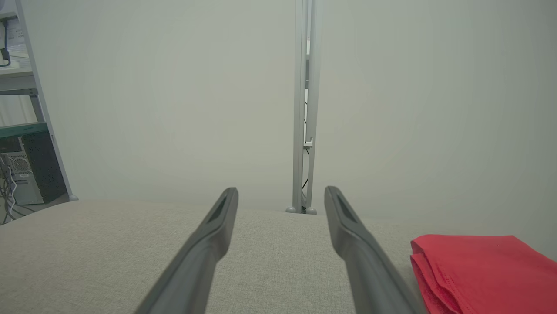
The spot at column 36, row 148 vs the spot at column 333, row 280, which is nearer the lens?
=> spot at column 333, row 280
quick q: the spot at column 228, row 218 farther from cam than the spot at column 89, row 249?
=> No
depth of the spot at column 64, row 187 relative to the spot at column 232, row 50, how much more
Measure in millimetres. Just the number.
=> 592
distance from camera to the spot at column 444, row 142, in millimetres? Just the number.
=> 657
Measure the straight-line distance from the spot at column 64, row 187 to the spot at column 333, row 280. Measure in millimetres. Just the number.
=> 1675
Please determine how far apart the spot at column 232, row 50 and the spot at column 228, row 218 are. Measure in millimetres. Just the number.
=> 713
